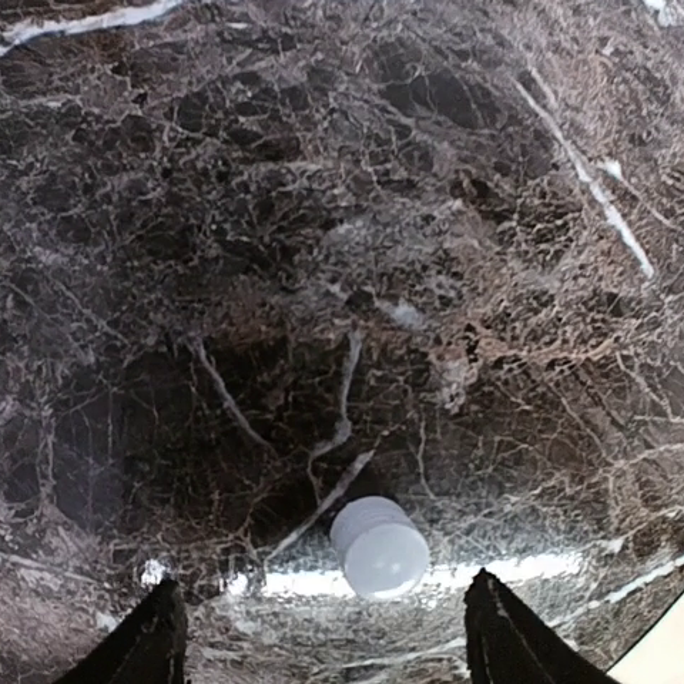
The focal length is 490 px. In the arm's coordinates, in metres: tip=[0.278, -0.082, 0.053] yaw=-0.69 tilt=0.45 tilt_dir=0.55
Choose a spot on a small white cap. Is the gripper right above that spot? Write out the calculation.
Small white cap: pixel (384, 555)
Spot straight below the gripper: (305, 531)
Offset right in the picture ≈ 0.017 m
Offset up in the picture ≈ 0.000 m
Picture right, in the arm's axes = (cos(yaw), sin(yaw)) = (cos(-0.69), sin(-0.69)) = (0.771, -0.637)
Picture up, in the arm's axes = (-sin(yaw), cos(yaw)) = (0.637, 0.771)
Move = offset right × picture right + offset up × picture up = 0.017 × (0.771, -0.637) + 0.000 × (0.637, 0.771) = (0.013, -0.011) m
New position = tip + move = (0.278, -0.082) + (0.013, -0.011) = (0.291, -0.093) m
Length of the move = √(0.013² + (-0.011)²) = 0.017 m
Lined up (within 0.02 m)? 0.017 < 0.02, so yes
